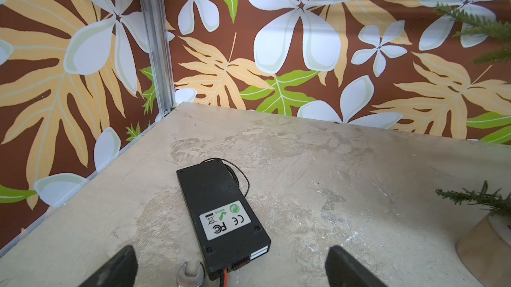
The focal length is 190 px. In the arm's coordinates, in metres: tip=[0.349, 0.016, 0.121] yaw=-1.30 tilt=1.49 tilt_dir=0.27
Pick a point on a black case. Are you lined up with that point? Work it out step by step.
Black case: pixel (209, 186)
Spot straight below the gripper: below the image
Error right in the image ≈ -0.026 m
Error up in the image ≈ 0.137 m
Image right, in the arm's axes = (cos(yaw), sin(yaw)) = (cos(-1.30), sin(-1.30)) = (0.267, -0.964)
Image up, in the arm's axes = (-sin(yaw), cos(yaw)) = (0.964, 0.267)
Move = error right × image right + error up × image up = -0.026 × (0.267, -0.964) + 0.137 × (0.964, 0.267) = (0.125, 0.062) m
Goal = tip + move = (0.349, 0.016) + (0.125, 0.062) = (0.474, 0.078) m
Length of the move = √(0.125² + 0.062²) = 0.140 m
Lined up (within 0.02 m)? 0.140 ≥ 0.02, so no
